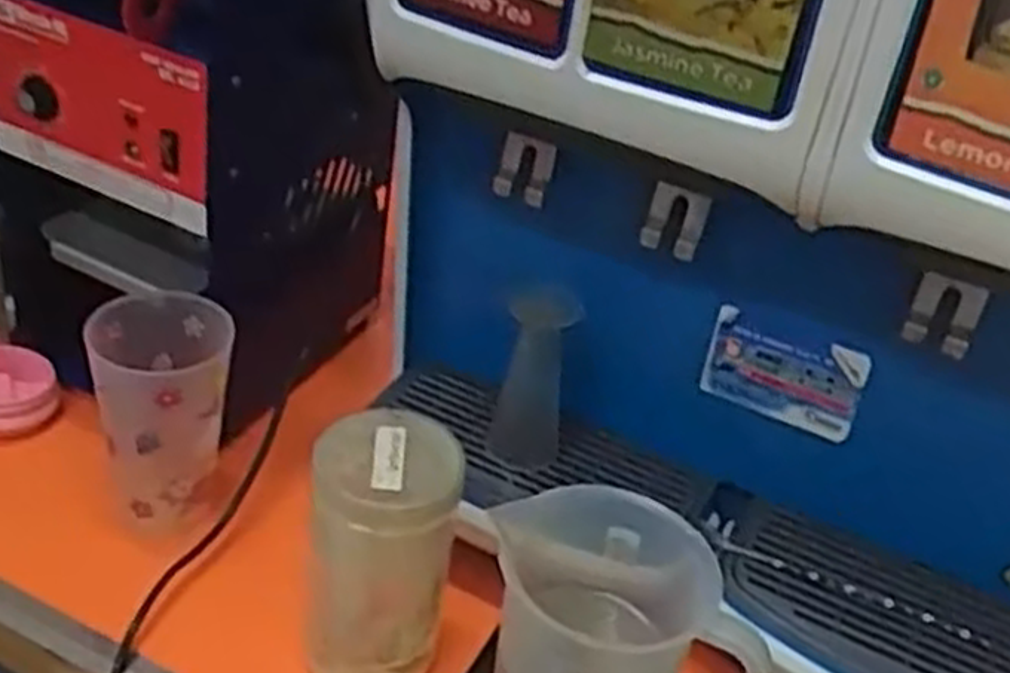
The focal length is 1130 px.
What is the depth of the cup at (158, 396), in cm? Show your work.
Opposite edges: (136, 294), (180, 525)
Physical size ≈ 16.6 cm
Size in the image = √((180 - 136)² + (525 - 294)²) = 235 px
Depth = focal length · physical size / size in the image = 1130 · 16.6 / 235 = 79.8 cm
